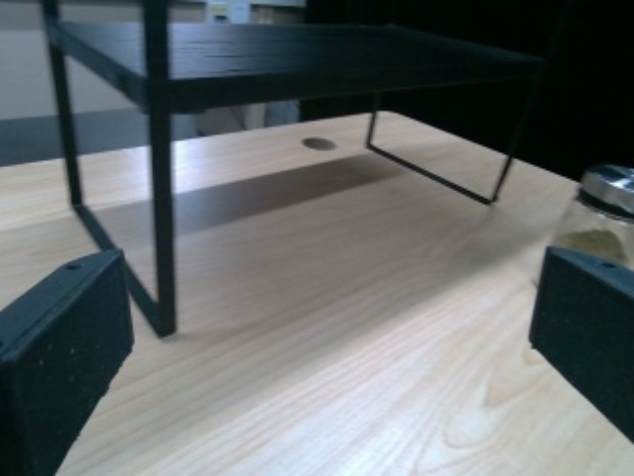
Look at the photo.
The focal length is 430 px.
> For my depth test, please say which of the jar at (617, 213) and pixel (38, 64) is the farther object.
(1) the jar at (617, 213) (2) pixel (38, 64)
2
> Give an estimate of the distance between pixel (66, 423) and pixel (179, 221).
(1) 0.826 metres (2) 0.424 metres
2
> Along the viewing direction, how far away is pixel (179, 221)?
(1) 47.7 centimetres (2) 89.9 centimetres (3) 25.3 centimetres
1
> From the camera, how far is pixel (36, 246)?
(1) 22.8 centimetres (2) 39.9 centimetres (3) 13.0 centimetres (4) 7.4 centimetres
2
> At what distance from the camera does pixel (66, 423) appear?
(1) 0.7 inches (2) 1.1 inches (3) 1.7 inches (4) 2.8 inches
4
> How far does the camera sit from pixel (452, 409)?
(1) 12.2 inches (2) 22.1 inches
1
